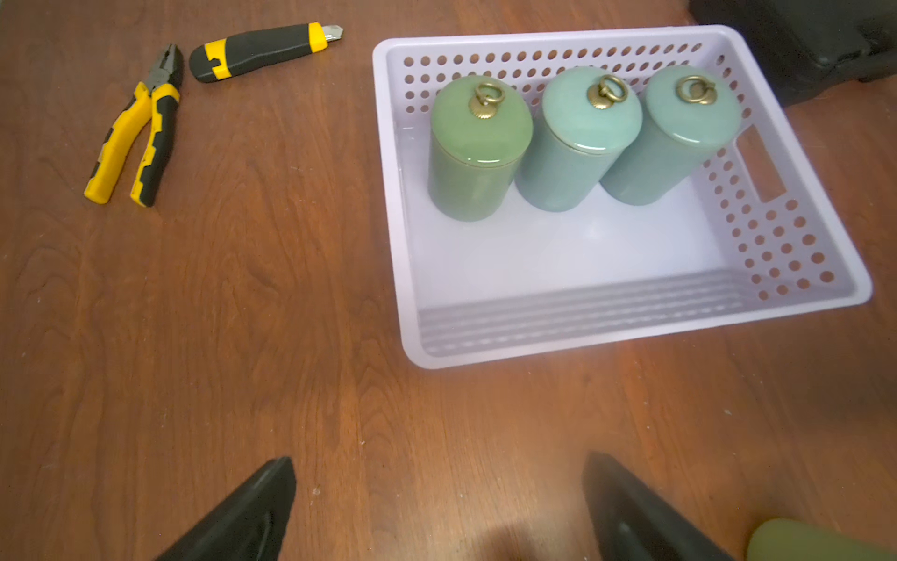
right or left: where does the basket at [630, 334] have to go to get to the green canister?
left

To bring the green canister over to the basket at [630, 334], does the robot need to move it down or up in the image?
down

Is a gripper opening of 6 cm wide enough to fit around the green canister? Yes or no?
no

